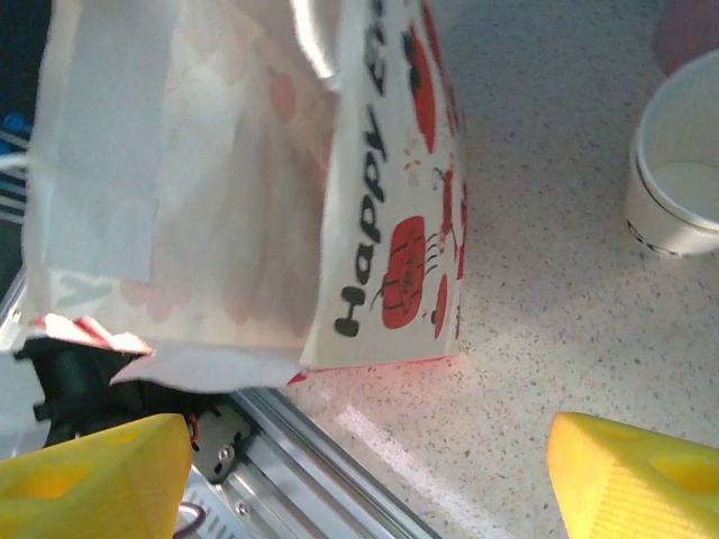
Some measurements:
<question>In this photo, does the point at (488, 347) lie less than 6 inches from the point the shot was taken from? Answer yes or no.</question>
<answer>No</answer>
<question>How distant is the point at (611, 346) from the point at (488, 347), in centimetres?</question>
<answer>About 8.5 centimetres</answer>
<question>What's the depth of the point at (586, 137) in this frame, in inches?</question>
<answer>About 13.3 inches</answer>
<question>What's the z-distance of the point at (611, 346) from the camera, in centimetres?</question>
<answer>About 30.9 centimetres</answer>
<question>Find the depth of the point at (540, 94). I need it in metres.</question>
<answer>About 0.358 metres</answer>
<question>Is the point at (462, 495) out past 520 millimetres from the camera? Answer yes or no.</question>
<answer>No</answer>
